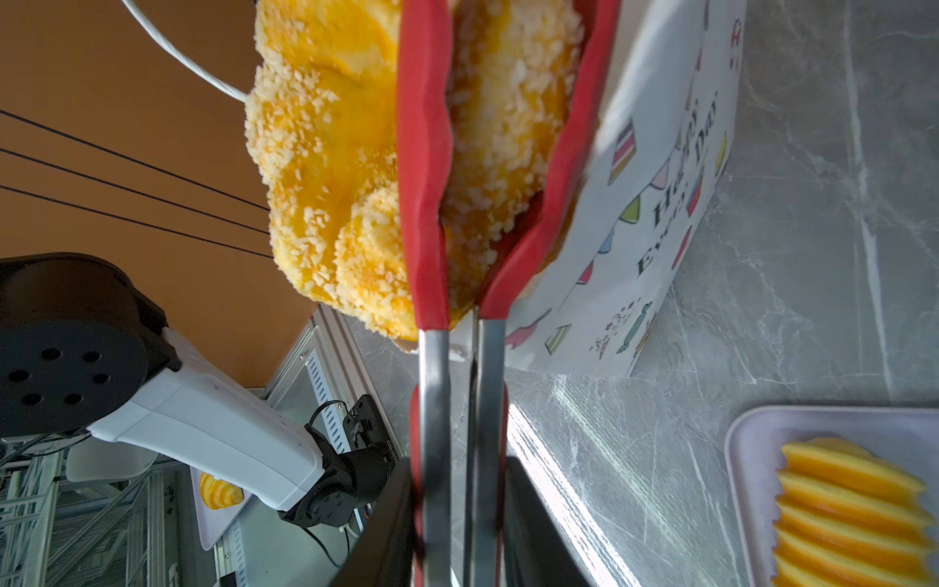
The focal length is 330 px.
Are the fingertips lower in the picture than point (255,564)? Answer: No.
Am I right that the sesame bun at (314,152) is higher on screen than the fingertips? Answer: Yes.
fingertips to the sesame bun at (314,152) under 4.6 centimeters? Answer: No.
